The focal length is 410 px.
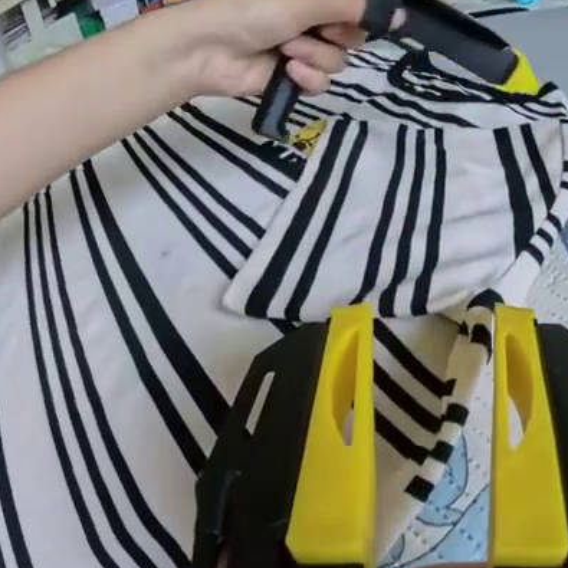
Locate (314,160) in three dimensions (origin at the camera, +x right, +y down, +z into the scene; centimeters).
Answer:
(2.2, -10.4, 34.0)

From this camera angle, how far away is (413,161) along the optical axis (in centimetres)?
30.5

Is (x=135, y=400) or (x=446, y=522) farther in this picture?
(x=135, y=400)

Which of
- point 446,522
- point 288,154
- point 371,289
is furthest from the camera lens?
point 288,154

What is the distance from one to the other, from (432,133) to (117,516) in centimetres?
35.8

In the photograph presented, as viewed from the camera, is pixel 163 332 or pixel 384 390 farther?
pixel 163 332

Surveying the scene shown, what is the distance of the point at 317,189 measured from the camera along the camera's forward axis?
12.28 inches

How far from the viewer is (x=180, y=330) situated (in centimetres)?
25.5

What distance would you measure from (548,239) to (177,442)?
24.4 cm

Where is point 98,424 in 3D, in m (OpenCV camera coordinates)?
(-0.114, 0.077, 0.228)

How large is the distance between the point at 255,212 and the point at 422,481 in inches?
9.01

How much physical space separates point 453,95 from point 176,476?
0.412 meters

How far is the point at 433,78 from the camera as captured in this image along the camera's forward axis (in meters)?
0.421

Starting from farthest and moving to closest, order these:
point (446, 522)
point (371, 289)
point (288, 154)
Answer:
point (288, 154), point (371, 289), point (446, 522)

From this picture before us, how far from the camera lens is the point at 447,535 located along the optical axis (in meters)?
0.136

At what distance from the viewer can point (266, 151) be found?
0.383 meters

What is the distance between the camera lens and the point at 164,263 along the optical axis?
30.8 centimetres

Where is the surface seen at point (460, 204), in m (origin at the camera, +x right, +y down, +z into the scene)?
(0.117, -0.056, 0.256)

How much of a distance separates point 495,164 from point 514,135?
0.158ft

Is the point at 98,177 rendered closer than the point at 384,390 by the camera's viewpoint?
No

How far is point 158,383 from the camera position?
0.764 ft

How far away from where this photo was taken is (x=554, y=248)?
0.218m

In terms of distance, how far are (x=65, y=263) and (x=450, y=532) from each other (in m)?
0.370
